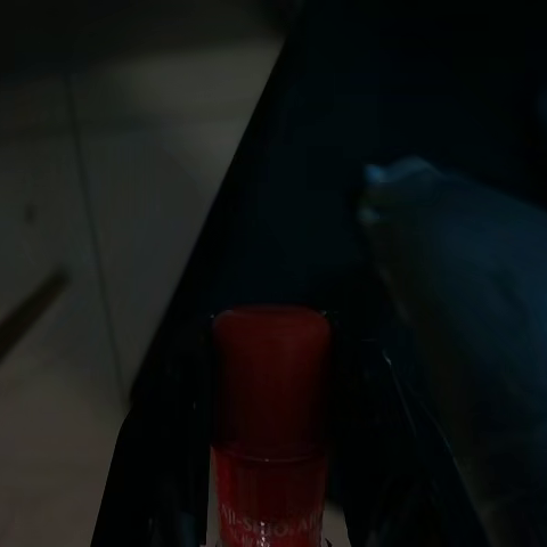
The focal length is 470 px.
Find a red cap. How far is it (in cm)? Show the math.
Position in the image: (272, 347)
Endpoints: (271, 307), (271, 458)
Apparent size = 458 - 307 = 151 px
Physical size ≈ 3.0 cm
Depth = focal length * physical size / apparent size = 470 * 3.0 / 151 = 9.3 cm
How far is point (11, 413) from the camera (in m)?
0.839
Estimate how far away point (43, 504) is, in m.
0.854
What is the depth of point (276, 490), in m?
0.092
